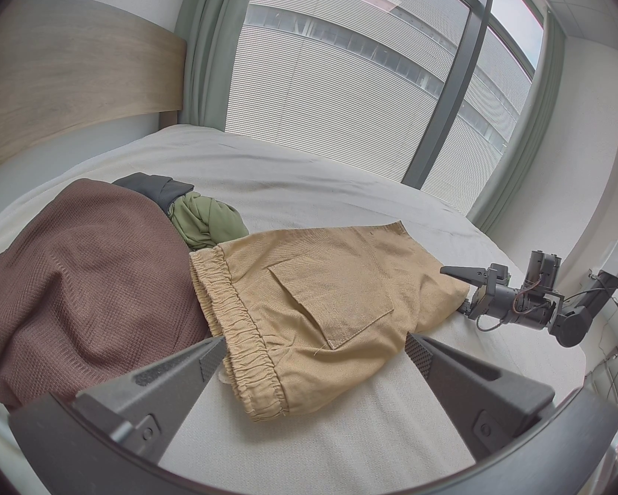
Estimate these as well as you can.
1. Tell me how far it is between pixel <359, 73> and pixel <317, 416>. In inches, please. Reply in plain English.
It's about 56.4 inches.
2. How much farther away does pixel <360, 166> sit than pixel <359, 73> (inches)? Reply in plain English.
14.8 inches more distance.
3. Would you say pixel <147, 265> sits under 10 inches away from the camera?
yes
